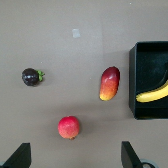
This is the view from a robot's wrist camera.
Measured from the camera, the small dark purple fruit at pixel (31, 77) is 0.52 metres away.
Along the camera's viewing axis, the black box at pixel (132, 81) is 0.52 metres out.
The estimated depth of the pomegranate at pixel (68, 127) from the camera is 0.53 metres.
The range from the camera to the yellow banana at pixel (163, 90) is 0.53 metres.
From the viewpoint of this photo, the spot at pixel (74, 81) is 0.57 metres away.
